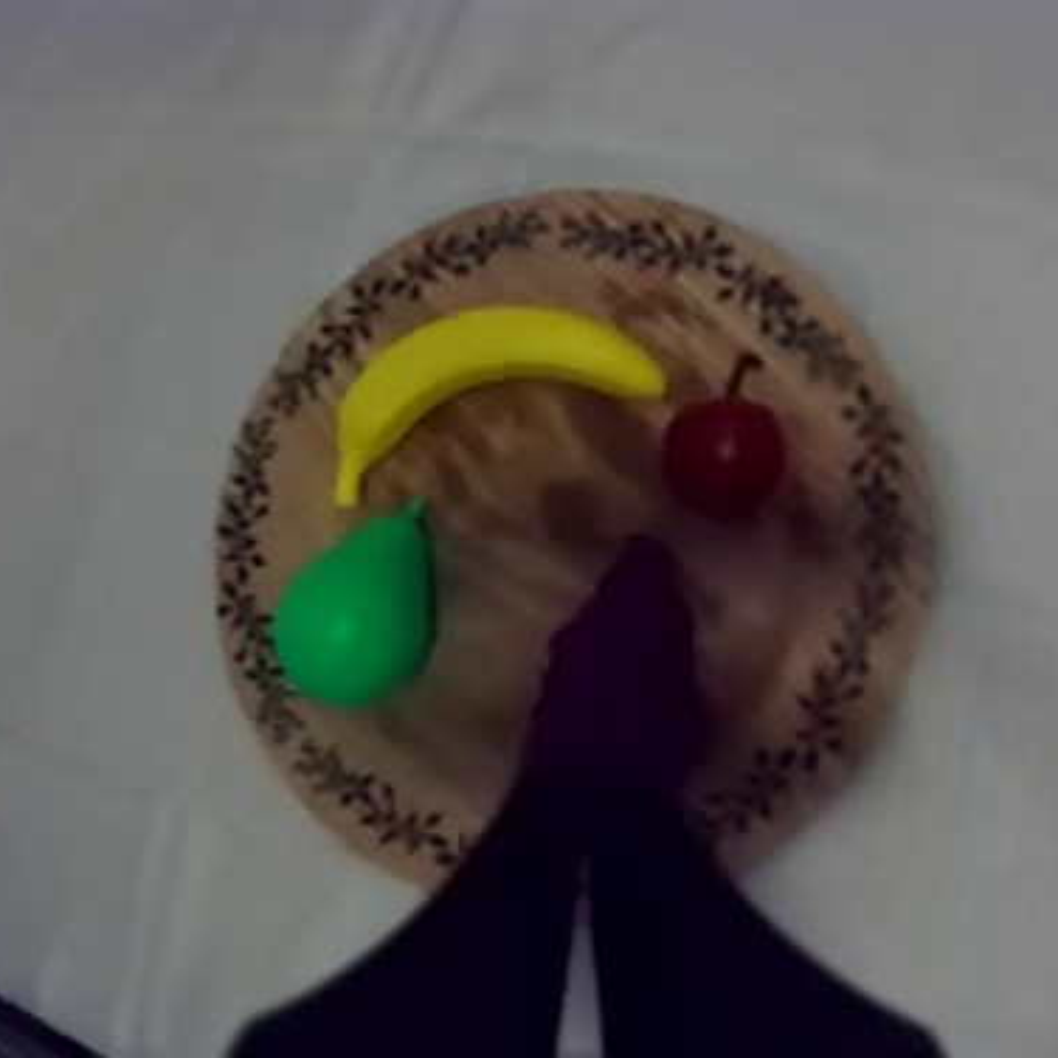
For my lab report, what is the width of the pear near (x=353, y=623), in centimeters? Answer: About 7.1 cm
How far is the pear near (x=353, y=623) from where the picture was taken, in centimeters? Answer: About 40.2 cm
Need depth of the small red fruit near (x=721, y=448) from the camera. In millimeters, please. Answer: About 399 mm
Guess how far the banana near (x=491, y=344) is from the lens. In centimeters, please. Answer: About 42.8 cm
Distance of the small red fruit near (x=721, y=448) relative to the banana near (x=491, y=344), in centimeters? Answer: About 10.3 cm
